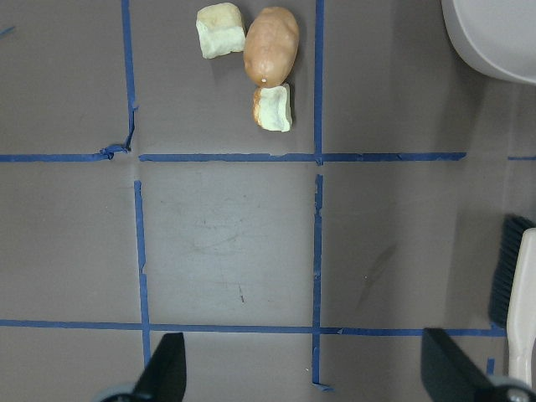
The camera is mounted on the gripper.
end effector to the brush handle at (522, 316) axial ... 28.9 cm
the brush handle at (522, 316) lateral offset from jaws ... right 28.3 cm
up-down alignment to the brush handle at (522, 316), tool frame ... down 11.0 cm
